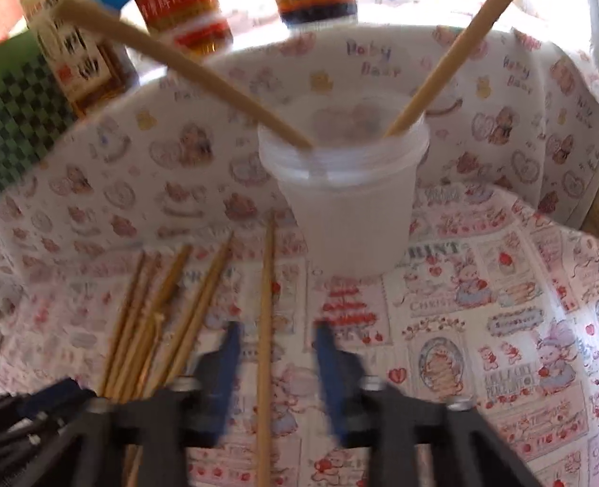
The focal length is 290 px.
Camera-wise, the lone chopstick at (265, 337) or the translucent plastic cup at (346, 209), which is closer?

The translucent plastic cup.

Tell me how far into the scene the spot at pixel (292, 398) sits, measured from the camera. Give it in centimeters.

Somewhere near 14.8cm.

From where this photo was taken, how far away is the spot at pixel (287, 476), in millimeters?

That's 115mm.

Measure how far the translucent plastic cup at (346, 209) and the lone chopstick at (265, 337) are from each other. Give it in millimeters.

Straight line: 94mm.

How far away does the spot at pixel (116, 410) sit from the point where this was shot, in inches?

Its depth is about 2.5in.

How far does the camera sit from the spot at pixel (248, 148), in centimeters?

I'd say 21.3cm.

